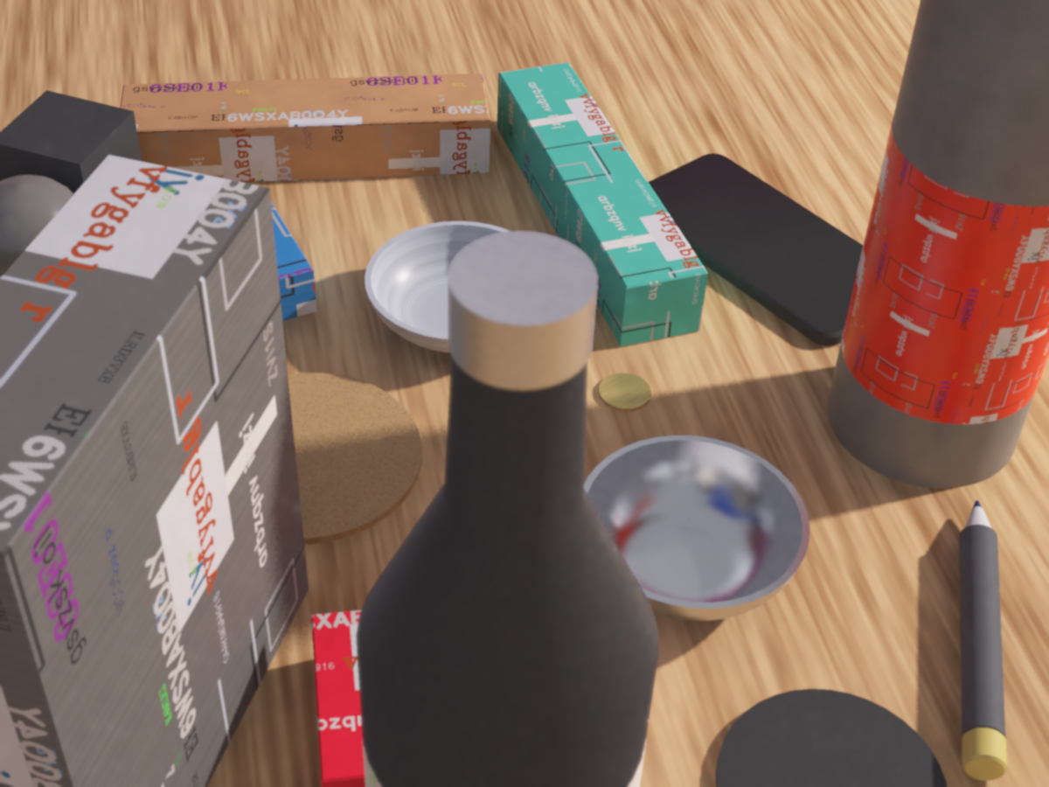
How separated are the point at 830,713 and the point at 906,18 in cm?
55.9

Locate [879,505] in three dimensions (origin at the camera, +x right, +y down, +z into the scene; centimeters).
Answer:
(15.7, 5.0, 67.7)

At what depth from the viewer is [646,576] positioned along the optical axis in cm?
63.7

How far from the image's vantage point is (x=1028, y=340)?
63.2cm

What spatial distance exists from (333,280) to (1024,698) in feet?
1.264

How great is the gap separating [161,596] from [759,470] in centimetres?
27.6

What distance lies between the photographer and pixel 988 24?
21.29 inches

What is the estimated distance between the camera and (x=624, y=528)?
2.143 ft

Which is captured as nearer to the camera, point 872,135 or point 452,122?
point 452,122

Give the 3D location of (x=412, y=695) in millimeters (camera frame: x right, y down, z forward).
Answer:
(-26, 71, 360)

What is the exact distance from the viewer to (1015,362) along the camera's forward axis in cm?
63.8

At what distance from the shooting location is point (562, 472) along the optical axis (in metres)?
0.328

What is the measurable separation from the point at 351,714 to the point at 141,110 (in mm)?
404

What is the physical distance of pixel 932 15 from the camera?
56.4 cm

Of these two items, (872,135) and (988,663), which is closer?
(988,663)

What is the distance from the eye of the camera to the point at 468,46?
949mm
